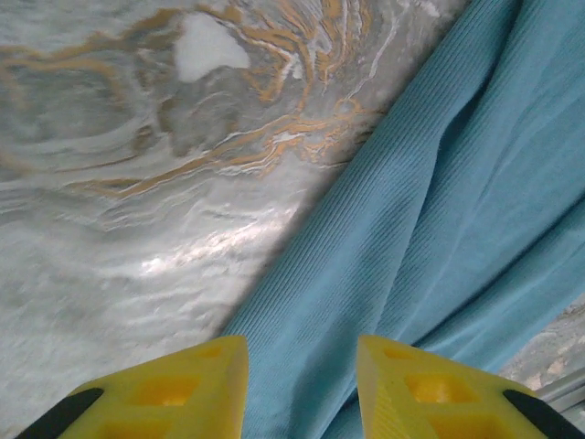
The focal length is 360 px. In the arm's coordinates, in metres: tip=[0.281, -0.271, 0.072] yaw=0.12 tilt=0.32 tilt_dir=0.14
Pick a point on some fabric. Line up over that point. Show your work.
Fabric: pixel (443, 246)
Going straight down, the gripper lands at: (255, 249)
Error right in the image ≈ 0.082 m
Error up in the image ≈ -0.008 m
Image right, in the arm's axes = (cos(yaw), sin(yaw)) = (cos(0.12), sin(0.12)) = (0.993, 0.120)
Image up, in the arm's axes = (-sin(yaw), cos(yaw)) = (-0.120, 0.993)
Move = error right * image right + error up * image up = 0.082 * (0.993, 0.120) + (-0.008) * (-0.120, 0.993) = (0.082, 0.002) m
Goal = tip + move = (0.281, -0.271) + (0.082, 0.002) = (0.363, -0.269) m
Distance to move = sqrt(0.082^2 + 0.002^2) = 0.082 m
Lined up to begin with (within 0.02 m)? 0.082 >= 0.02, so no
